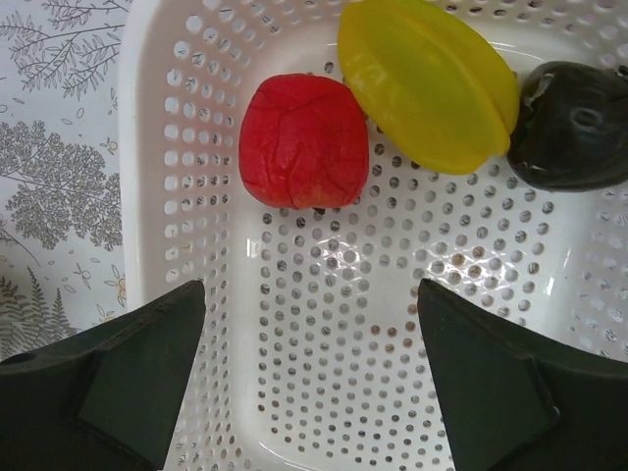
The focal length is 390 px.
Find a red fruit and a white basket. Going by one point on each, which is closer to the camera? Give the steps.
Red fruit: pixel (304, 136), depth: about 16.3 cm
White basket: pixel (310, 378), depth: about 26.8 cm
Comparison: 16.3 < 26.8
Closer to the camera: red fruit
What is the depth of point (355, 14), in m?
0.172
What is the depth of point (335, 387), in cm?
26.6
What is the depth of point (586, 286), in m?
0.207
